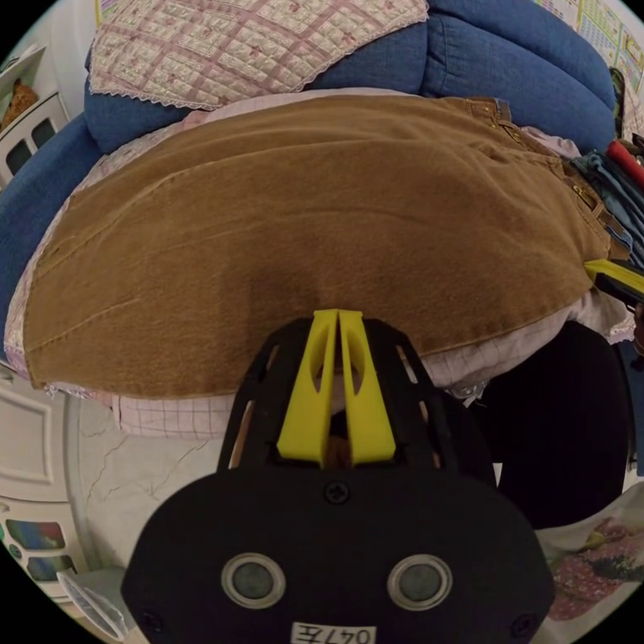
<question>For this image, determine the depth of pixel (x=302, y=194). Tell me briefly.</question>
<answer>It's roughly 6.1 inches from the lens.</answer>
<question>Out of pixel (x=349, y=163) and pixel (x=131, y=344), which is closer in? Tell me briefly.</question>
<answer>Pixel (x=131, y=344), by the look of it.</answer>
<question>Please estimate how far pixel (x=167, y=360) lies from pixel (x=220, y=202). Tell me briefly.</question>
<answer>I get 4.7 inches.</answer>
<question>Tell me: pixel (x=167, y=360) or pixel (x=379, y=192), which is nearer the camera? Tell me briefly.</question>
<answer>The nearer one is pixel (x=167, y=360).</answer>
